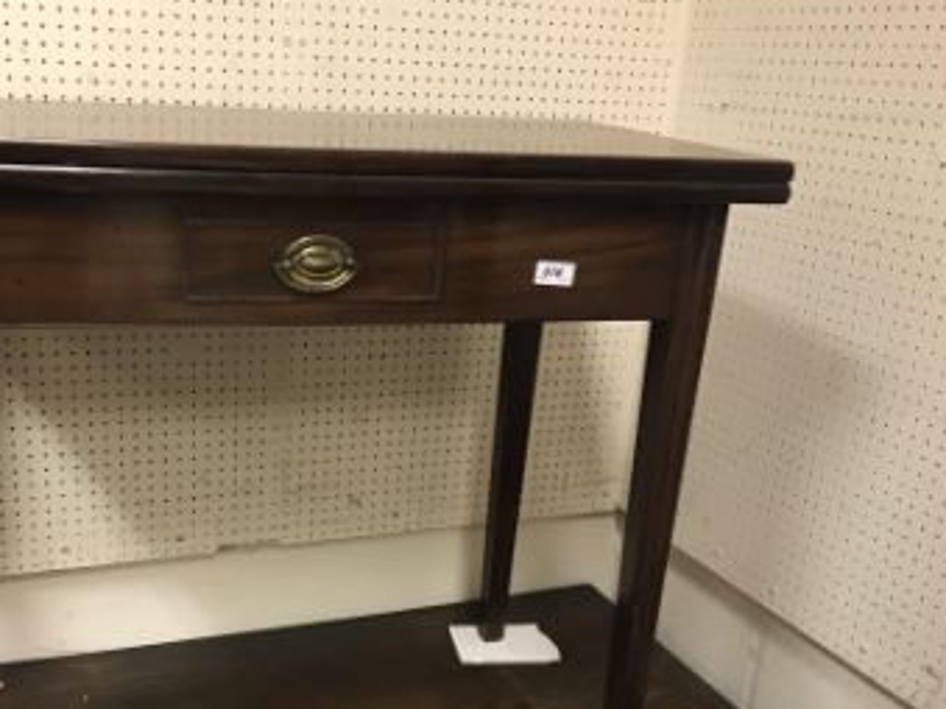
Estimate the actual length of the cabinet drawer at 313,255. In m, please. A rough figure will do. Roughly 0.2 meters.
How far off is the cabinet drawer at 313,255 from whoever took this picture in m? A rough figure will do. Roughly 1.5 meters.
